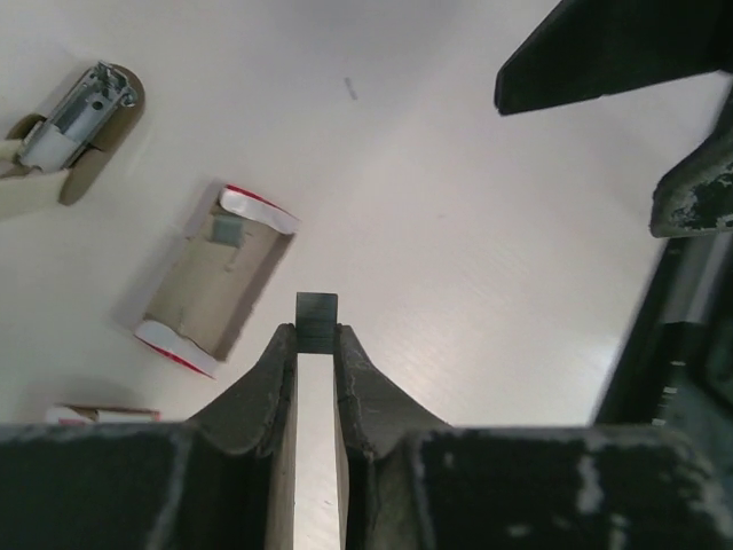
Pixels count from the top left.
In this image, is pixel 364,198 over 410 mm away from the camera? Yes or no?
No

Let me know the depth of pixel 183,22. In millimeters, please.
About 226 mm

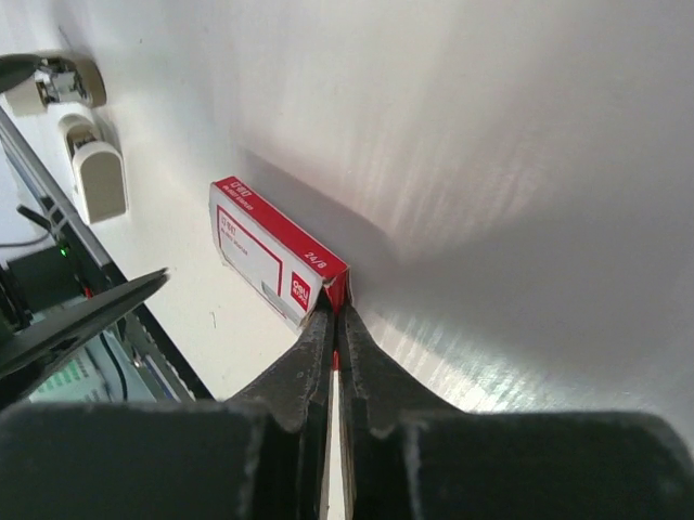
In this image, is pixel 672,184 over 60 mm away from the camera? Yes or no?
Yes

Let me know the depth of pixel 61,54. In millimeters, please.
About 277 mm

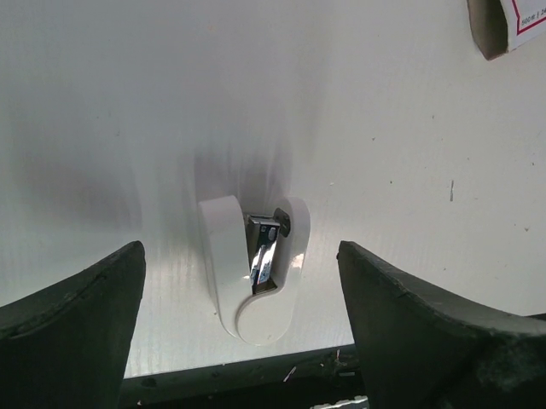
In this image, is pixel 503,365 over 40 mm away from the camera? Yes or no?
Yes

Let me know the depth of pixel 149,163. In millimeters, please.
About 150 mm

